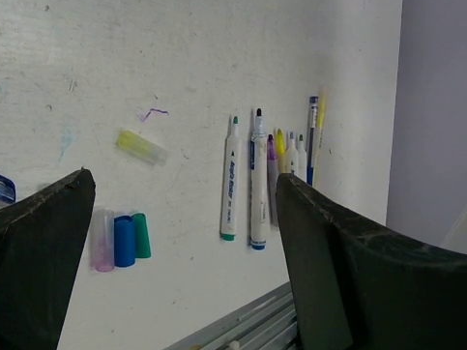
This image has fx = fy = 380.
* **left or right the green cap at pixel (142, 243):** Left.
